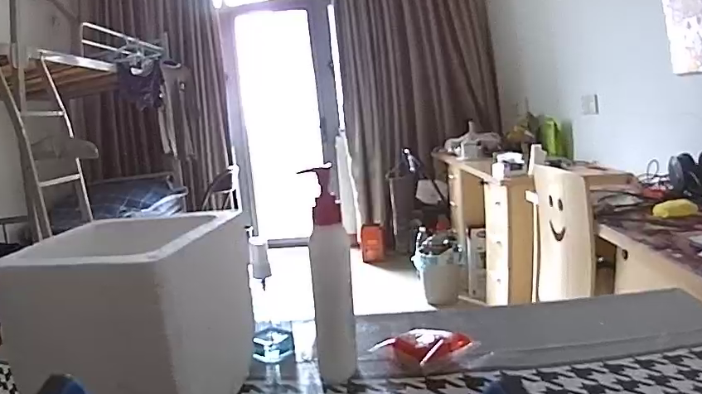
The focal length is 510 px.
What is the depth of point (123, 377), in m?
0.348
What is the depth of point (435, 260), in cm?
259.3
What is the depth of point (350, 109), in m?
3.786
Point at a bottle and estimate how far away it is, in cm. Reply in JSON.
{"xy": [330, 245], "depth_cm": 44.5}
